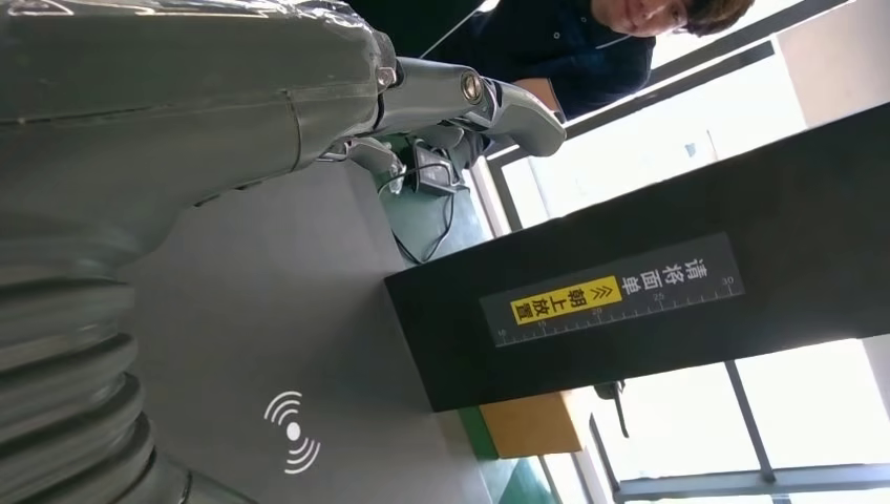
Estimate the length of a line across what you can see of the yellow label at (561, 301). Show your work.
Physical size ~ 8.8 cm
Opposite edges: (513, 314), (618, 288)
Size in the image = sqrt((618 - 513)**2 + (314 - 288)**2) = 108 px
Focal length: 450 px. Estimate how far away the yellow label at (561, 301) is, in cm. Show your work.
Depth = focal length * physical size / size in the image = 450 * 8.8 / 108 = 36.7 cm
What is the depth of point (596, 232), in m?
0.35
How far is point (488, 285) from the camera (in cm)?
39.5
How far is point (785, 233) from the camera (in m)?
0.31
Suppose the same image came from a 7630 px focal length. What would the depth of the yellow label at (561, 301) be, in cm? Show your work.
Depth = focal length * physical size / size in the image = 7630 * 8.8 / 108 = 621.7 cm
